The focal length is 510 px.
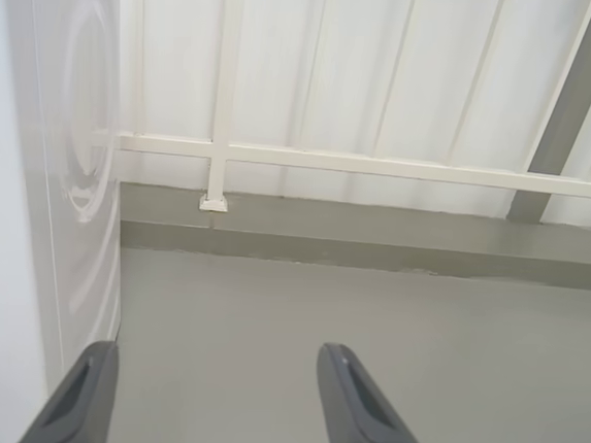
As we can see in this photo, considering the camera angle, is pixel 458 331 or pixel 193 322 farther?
pixel 458 331

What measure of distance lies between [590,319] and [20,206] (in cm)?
124.2

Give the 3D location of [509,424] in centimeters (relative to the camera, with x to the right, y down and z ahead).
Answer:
(34.6, 33.2, 85.5)

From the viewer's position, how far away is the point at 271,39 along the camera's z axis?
1.29m

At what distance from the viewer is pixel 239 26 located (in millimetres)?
1201

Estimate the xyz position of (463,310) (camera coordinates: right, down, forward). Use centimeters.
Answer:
(36.2, 19.9, 118.5)

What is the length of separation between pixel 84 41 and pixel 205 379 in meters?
0.54

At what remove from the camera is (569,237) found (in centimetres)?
151.3

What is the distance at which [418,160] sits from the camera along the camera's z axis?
141.6 cm

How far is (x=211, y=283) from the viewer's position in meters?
1.11

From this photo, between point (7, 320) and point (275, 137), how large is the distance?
1035 mm

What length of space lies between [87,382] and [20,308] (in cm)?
36.6

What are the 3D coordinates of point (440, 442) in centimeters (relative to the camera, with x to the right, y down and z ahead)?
(22.2, 33.8, 78.6)

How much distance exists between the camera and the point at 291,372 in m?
0.88

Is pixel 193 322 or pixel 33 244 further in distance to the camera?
pixel 193 322

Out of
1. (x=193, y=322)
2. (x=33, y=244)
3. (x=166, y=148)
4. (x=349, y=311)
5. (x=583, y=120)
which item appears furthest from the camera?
(x=583, y=120)

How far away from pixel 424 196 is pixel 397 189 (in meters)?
0.08

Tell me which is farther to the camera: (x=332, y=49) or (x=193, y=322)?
(x=332, y=49)

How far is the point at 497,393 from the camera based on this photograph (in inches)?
36.56

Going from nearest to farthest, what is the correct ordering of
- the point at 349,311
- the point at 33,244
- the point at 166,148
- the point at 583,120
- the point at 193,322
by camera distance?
the point at 33,244
the point at 193,322
the point at 349,311
the point at 166,148
the point at 583,120

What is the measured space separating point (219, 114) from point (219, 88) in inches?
2.32

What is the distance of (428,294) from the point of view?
1224 mm

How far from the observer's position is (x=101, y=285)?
0.68 metres
